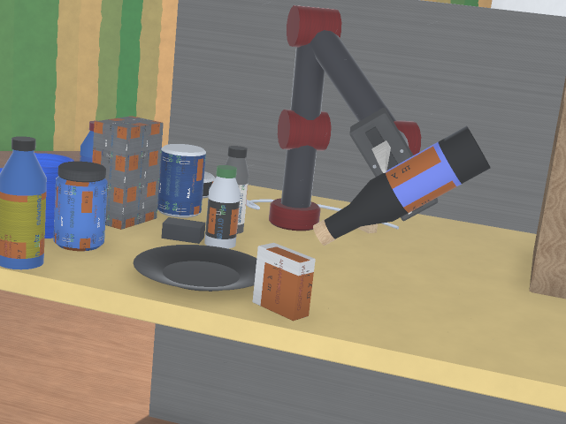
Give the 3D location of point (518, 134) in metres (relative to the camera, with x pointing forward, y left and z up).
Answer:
(1.722, -0.448, 0.147)

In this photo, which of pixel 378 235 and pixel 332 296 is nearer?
pixel 332 296

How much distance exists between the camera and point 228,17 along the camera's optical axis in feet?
6.00

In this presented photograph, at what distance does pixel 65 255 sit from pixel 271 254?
315mm

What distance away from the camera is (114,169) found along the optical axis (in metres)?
1.38

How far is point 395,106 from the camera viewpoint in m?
1.77

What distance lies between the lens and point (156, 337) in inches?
80.58

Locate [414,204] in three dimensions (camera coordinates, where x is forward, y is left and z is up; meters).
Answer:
(1.125, -0.163, 0.009)

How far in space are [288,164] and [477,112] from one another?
1.493ft

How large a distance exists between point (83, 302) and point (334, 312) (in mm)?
320

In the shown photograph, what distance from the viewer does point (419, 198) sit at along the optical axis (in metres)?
1.12

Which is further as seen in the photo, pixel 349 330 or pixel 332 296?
pixel 332 296

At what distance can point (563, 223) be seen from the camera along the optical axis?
1.27 m

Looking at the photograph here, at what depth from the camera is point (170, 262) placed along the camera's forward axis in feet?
4.12

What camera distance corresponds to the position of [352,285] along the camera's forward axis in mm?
1257

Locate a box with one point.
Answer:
[129, 168]

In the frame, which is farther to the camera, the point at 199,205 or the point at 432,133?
the point at 432,133

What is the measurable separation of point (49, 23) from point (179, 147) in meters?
3.20
